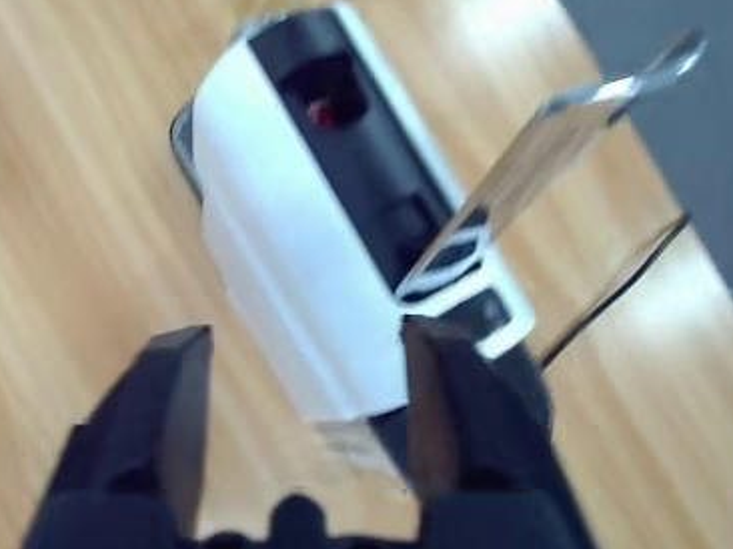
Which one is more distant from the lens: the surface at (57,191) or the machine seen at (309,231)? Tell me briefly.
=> the surface at (57,191)
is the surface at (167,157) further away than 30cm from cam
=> yes
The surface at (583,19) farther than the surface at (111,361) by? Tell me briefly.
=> Just about 117.8cm.
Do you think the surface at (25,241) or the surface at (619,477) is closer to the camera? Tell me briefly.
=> The surface at (25,241), I think.
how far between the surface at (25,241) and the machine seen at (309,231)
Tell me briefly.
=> Around 27.0cm.
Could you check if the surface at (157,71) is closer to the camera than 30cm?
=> no
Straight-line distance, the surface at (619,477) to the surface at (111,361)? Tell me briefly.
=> Roughly 43.7cm in a straight line.
